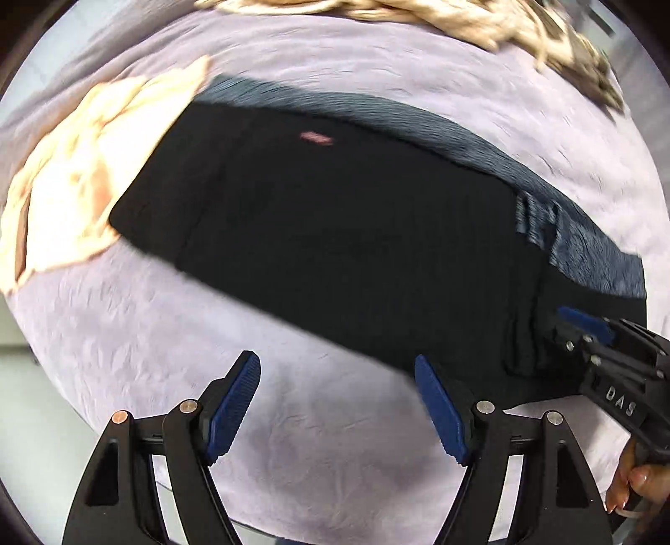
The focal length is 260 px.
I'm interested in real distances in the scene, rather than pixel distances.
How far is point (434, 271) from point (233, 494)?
0.918 ft

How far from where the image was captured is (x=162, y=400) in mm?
191

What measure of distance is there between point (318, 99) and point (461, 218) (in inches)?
7.41

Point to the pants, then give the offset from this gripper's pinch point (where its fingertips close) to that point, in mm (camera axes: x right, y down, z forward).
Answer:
[335,235], offset (0, -72, 60)

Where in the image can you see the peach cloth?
[70, 176]

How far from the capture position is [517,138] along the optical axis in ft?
0.786

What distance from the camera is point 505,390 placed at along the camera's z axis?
170 millimetres

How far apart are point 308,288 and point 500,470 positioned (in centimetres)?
16.2

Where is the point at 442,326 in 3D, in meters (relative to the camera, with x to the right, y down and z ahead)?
(0.081, 0.032, 0.182)

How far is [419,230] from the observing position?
0.636 ft

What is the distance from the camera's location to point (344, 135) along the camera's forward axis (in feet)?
0.696

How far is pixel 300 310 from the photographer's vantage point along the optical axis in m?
0.186

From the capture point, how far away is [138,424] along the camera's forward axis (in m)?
0.062

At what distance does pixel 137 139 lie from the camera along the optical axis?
0.229m

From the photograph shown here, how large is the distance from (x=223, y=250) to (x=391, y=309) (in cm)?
13.7

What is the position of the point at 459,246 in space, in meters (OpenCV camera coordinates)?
(0.102, -0.031, 0.192)
